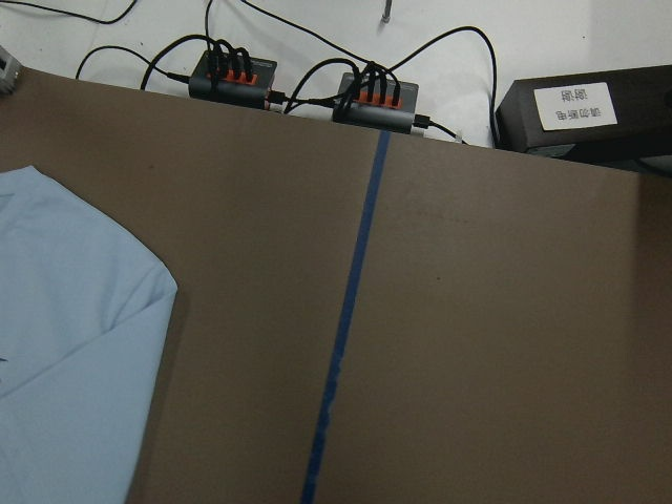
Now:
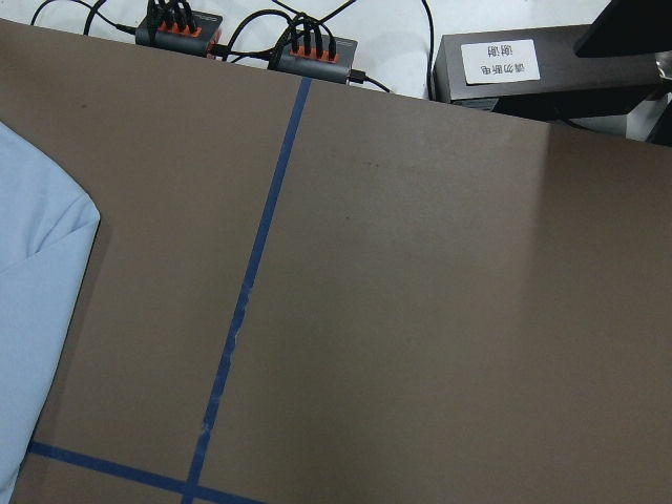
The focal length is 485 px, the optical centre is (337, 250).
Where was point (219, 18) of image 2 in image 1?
[274, 63]
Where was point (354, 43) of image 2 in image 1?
[415, 87]
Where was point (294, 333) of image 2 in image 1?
[391, 405]
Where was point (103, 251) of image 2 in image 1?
[182, 322]
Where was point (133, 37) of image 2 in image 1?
[186, 86]
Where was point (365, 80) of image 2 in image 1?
[430, 125]
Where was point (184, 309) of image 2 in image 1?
[273, 382]
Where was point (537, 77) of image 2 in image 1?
[613, 121]
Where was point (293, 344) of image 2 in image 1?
[391, 417]
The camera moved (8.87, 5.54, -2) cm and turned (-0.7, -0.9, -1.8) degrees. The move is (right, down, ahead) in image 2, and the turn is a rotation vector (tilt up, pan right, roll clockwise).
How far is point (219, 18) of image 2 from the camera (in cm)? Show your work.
Match in image 1: (274, 63)
Lens distortion: small
Without the rotation = (274, 63) rotated by (0.7, 0.9, 1.8) degrees = (287, 55)
Shift in x = 287 − 219 = 68 px
Pixels from centre = 287 − 337 = -50 px
Depth = (focal length × move right − pixels from centre × move ahead) ÷ shift = (485 × 8.87 − (-50) × (-2)) ÷ 68 = (4301.95 − 100) ÷ 68 = 4201.95 ÷ 68 = 61.8 cm
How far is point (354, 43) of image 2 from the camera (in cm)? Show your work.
Match in image 1: (415, 87)
Lens distortion: small
Without the rotation = (415, 87) rotated by (0.7, 0.9, 1.8) degrees = (428, 83)
Shift in x = 428 − 354 = 74 px
Pixels from centre = 428 − 337 = 91 px
Depth = (focal length × move right − pixels from centre × move ahead) ÷ shift = (485 × 8.87 − 91 × (-2)) ÷ 74 = (4301.95 − (-182)) ÷ 74 = 4483.95 ÷ 74 = 60.6 cm
